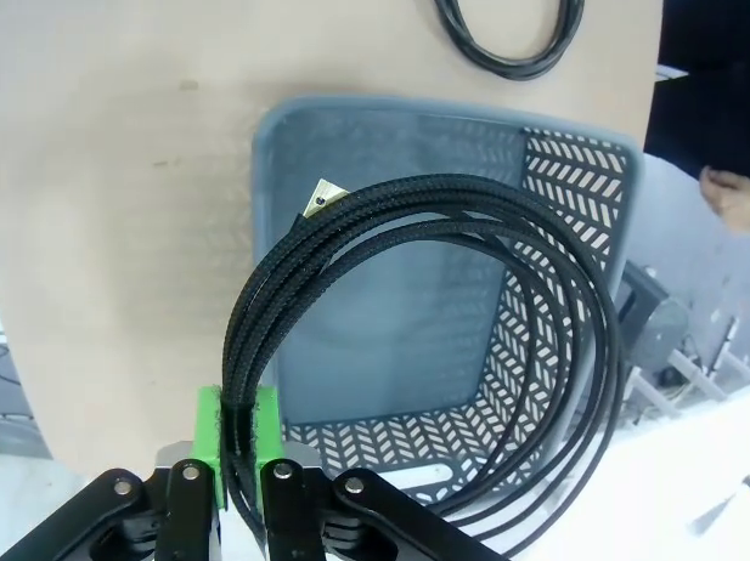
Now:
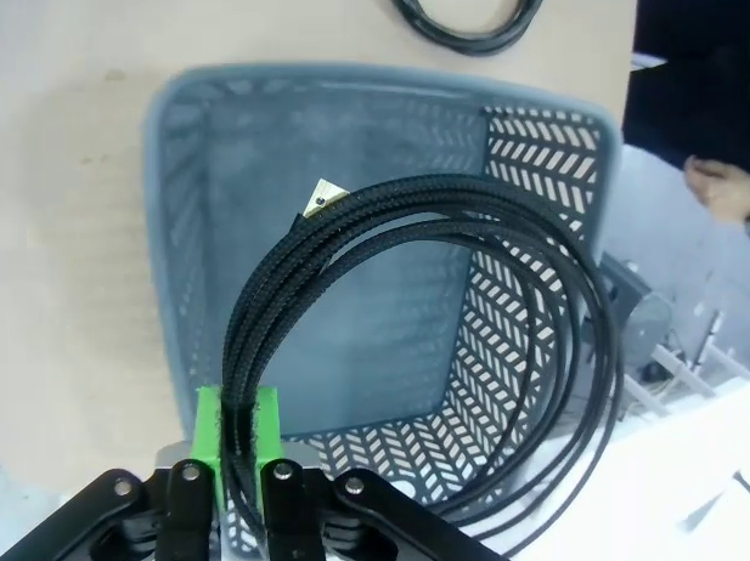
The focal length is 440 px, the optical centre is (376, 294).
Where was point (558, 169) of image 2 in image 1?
[589, 187]
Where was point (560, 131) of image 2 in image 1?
[592, 154]
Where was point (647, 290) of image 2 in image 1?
[664, 295]
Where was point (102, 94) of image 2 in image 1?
[177, 102]
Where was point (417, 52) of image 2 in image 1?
[465, 76]
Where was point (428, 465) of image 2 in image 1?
[463, 450]
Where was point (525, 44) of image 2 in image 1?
[560, 69]
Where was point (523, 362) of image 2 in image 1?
[554, 357]
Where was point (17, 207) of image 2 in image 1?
[88, 203]
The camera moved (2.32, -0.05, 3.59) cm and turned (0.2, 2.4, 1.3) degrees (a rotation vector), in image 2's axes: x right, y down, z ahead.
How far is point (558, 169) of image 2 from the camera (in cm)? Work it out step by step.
Match in image 1: (589, 187)
Lens distortion: too large to triangulate
Depth by eye ~ 24.4 cm
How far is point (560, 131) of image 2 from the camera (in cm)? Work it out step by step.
Match in image 1: (592, 154)
Lens distortion: too large to triangulate
Depth by eye ~ 23.6 cm
